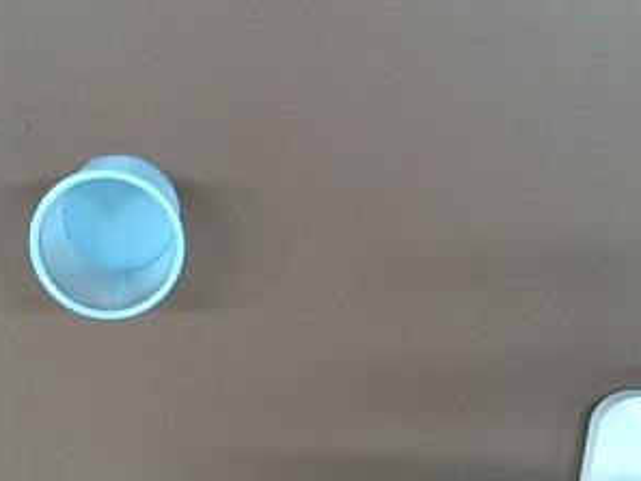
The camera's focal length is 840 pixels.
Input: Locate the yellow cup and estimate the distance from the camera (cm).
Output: I can't see the yellow cup here.
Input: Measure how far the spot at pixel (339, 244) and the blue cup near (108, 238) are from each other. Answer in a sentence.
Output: In the real scene, the spot at pixel (339, 244) and the blue cup near (108, 238) are separated by 16.2 centimeters, point to point.
